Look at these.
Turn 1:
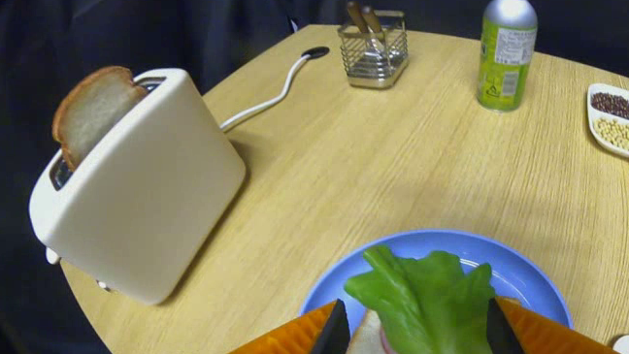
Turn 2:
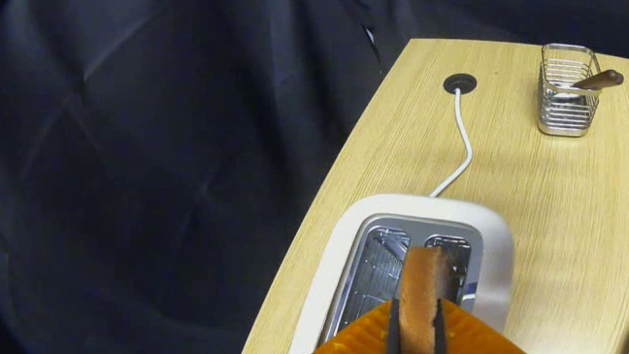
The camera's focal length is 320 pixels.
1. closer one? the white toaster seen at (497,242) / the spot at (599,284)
The nearer one is the white toaster seen at (497,242).
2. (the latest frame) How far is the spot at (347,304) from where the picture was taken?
The spot at (347,304) sits about 0.20 metres away.
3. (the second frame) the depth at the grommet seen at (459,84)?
0.46 metres.
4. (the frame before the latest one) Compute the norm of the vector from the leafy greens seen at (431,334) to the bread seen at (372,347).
Straight line: 0.05 metres.
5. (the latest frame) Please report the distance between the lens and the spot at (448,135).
It's roughly 0.42 metres from the lens.
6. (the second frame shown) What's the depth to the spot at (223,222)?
Roughly 0.72 metres from the viewpoint.
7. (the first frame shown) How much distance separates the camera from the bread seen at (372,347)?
The bread seen at (372,347) sits about 0.20 metres away.
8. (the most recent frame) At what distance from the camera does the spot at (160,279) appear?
It's roughly 0.60 metres from the lens.
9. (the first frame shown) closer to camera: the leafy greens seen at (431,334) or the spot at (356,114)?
That would be the leafy greens seen at (431,334).
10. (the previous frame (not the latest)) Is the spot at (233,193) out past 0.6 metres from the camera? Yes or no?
no
